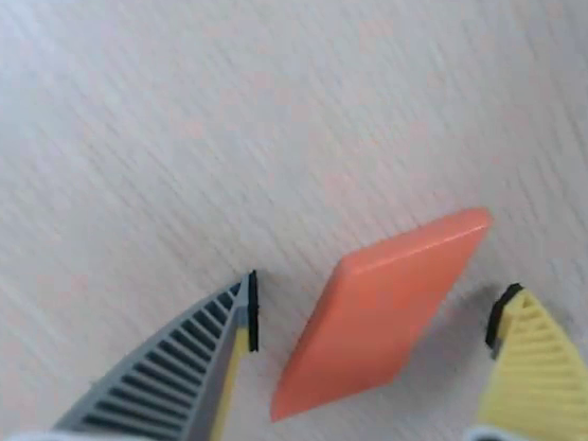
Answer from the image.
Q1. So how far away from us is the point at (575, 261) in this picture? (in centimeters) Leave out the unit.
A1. 11.8

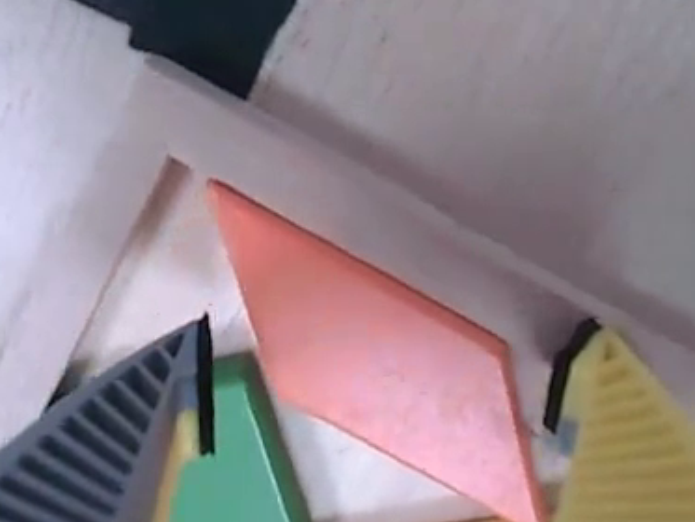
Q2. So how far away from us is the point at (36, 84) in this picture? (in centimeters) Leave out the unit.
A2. 12.2

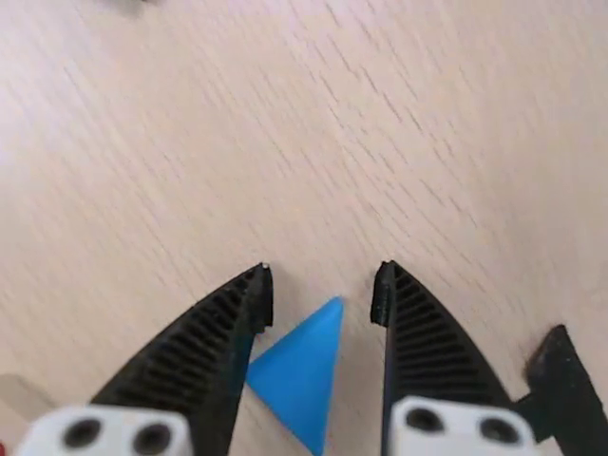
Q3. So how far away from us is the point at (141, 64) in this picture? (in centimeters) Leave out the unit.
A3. 11.8

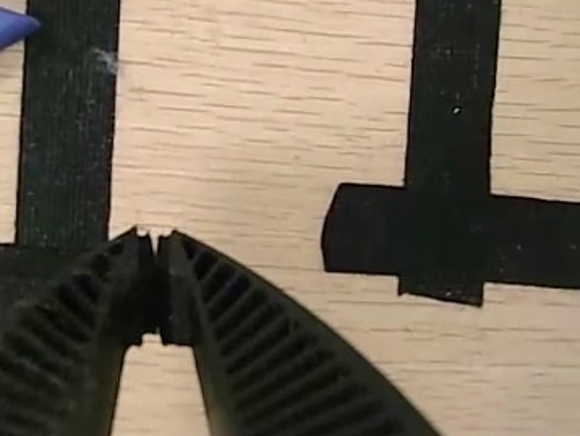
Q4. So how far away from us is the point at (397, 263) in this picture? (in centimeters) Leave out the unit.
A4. 15.8

